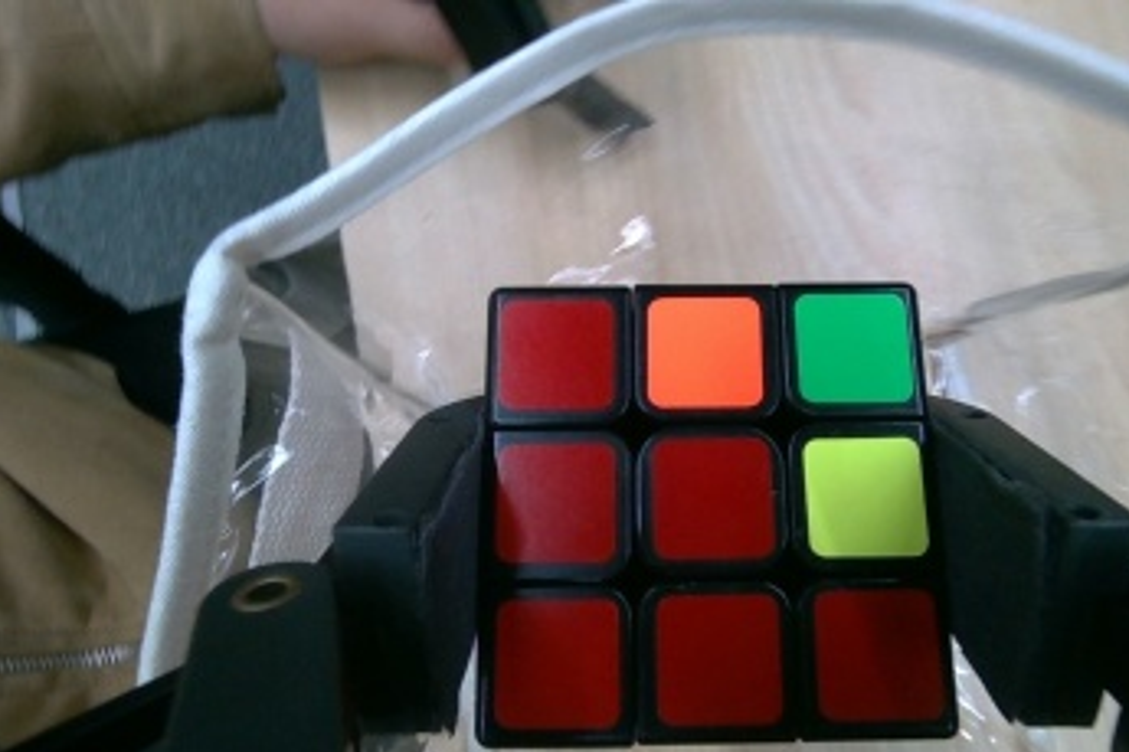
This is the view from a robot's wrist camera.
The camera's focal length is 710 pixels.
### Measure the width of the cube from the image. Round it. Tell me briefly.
The breadth of the cube is about 6 cm.

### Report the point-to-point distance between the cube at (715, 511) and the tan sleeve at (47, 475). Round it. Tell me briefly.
The cube and the tan sleeve are 33 cm apart.

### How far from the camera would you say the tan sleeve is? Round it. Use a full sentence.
Seen from the camera, the tan sleeve lies at a depth of 30 cm.

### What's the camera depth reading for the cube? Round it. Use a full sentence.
The distance from the camera to the cube is 9 cm.

